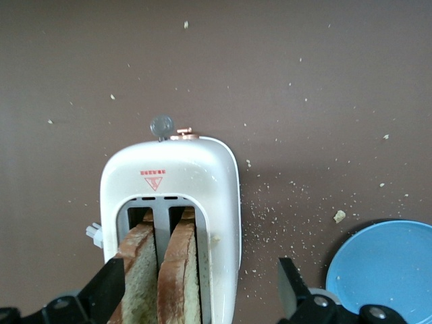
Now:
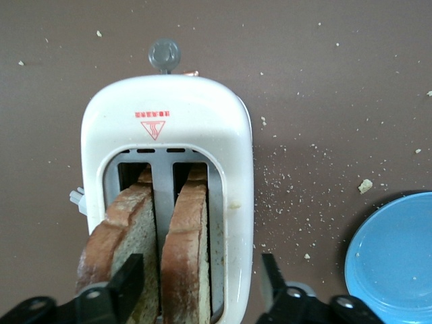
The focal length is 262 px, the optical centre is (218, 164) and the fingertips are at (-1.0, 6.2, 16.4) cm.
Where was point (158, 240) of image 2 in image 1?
[158, 267]
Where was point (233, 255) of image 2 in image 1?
[216, 278]
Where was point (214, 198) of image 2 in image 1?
[201, 233]
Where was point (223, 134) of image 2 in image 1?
[205, 186]
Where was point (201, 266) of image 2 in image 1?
[190, 287]
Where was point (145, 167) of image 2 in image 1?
[148, 209]
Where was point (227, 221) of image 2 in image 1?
[210, 251]
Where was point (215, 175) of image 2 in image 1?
[201, 216]
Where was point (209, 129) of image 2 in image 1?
[194, 182]
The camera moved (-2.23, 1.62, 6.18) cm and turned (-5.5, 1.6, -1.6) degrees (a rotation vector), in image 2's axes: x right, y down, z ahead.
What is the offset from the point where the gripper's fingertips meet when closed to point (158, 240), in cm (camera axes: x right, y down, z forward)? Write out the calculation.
Same point in image 1: (158, 267)
Lens distortion: small
With the camera's turn undone = (158, 267) rotated by (5.5, -1.6, 1.6) degrees = (150, 238)
Shift in x = 150 - 158 = -8 px, too small to triangulate
Estimated depth ≈ 20.2 cm
Right of the camera = (x - centre x) × depth / focal length = (158 - 218) × 20.2 / 262 = -4.6 cm
Down from the camera = (y - centre y) × depth / focal length = (240 - 164) × 20.2 / 262 = 5.9 cm
From the fingertips = (right, down, depth) - fingertips = (-4.6, 5.9, 20.2) - (-1.0, 6.2, 16.4) = (-3.6, -0.3, 3.8) cm
Would closing now pinch that exact spot? no
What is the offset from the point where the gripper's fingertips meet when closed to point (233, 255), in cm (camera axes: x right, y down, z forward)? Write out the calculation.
Same point in image 1: (216, 278)
Lens distortion: small
With the camera's turn undone = (216, 278) rotated by (5.5, -1.6, 1.6) degrees = (206, 249)
Shift in x = 206 - 233 = -27 px
Pixels from centre = 206 - 218 = -12 px
Depth = (focal length × move right - pixels from centre × move ahead) / shift = (262 × (-2.23) - (-12) × 6.18) / (-27) = (-584.26 - (-74.16)) / (-27) = -510.1 / (-27) = 18.9 cm
Right of the camera = (x - centre x) × depth / focal length = (233 - 218) × 18.9 / 262 = 1.1 cm
Down from the camera = (y - centre y) × depth / focal length = (255 - 164) × 18.9 / 262 = 6.6 cm
From the fingertips = (right, down, depth) - fingertips = (1.1, 6.6, 18.9) - (-1.0, 6.2, 16.4) = (2.1, 0.4, 2.5) cm
Would closing now pinch that exact spot? no
